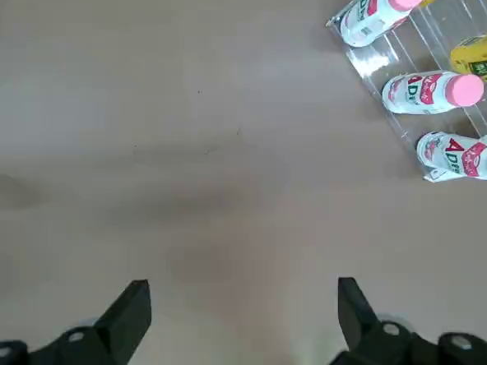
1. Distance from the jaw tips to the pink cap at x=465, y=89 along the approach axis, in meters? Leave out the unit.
0.244
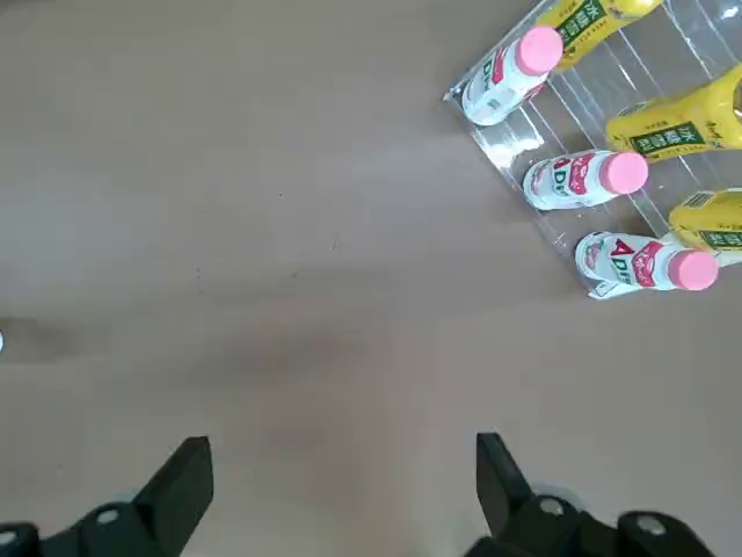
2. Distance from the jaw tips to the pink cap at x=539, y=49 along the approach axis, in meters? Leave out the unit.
0.273
